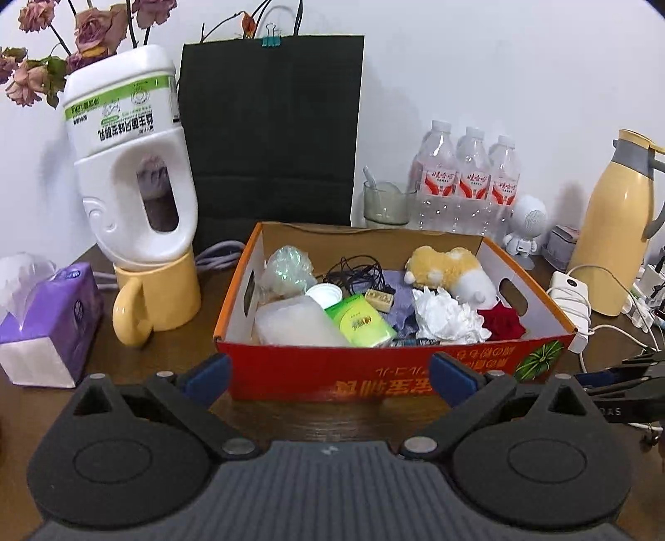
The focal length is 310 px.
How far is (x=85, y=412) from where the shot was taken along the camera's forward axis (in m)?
0.063

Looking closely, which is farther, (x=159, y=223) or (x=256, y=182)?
(x=159, y=223)

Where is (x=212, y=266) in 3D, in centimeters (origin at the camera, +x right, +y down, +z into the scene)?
(-15.5, -1.6, 38.6)

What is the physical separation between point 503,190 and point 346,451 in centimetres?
51.9

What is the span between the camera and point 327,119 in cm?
35.4

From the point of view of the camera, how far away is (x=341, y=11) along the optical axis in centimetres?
35.3

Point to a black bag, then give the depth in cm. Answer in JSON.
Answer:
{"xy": [270, 137], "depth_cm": 37.0}

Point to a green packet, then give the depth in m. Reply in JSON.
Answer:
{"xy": [360, 321], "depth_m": 0.296}

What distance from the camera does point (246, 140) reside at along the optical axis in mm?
371

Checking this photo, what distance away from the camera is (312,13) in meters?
0.355

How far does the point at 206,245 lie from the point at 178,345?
0.194 m

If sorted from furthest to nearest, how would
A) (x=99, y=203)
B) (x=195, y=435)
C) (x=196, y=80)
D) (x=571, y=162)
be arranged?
(x=571, y=162) → (x=196, y=80) → (x=99, y=203) → (x=195, y=435)

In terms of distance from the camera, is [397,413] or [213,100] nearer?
[397,413]

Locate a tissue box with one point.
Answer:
(46, 329)

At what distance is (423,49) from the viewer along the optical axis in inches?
15.10

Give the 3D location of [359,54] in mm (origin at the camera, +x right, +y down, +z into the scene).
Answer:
(35, -274, 306)

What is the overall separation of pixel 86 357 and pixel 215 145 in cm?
31.0

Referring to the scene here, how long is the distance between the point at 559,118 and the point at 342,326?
0.573m

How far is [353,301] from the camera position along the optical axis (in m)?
0.313

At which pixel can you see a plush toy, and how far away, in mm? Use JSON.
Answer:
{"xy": [453, 269], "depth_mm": 369}

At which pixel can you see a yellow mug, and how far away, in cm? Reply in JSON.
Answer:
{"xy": [158, 296], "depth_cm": 28.0}

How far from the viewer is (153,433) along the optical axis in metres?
0.056
